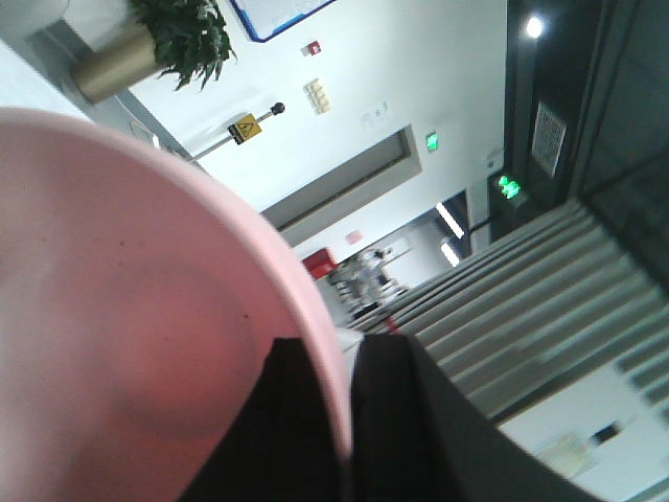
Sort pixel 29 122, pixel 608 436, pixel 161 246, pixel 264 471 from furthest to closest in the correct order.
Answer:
1. pixel 608 436
2. pixel 161 246
3. pixel 29 122
4. pixel 264 471

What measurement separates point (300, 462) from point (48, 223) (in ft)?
0.318

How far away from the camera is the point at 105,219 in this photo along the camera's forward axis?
0.135 meters

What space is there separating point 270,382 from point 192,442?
0.246 feet

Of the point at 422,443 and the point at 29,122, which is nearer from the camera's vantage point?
the point at 422,443

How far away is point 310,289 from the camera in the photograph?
0.111 metres

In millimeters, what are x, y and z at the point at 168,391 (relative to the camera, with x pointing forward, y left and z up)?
(159, 50, -47)

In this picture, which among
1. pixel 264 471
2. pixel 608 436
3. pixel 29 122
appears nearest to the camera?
pixel 264 471

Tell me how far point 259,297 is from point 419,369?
5.7 cm

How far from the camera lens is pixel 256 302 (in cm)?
14.3

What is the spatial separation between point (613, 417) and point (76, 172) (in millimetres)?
3133

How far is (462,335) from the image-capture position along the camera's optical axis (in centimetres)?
385.5

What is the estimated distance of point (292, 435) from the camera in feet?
0.275

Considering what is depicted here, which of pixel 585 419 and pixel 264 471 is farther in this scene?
pixel 585 419

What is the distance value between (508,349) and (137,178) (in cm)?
390.4

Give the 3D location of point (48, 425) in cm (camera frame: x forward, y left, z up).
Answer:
(15.0, 8.2, -5.4)

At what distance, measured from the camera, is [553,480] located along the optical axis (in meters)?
0.069

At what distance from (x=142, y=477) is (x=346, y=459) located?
0.310ft

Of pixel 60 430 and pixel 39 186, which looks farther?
pixel 60 430

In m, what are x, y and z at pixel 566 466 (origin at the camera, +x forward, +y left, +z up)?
(2.655, -1.198, -1.164)

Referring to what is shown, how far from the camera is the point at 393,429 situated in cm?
8.7

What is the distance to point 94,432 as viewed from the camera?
0.154m

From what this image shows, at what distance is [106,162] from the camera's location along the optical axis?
0.112 m
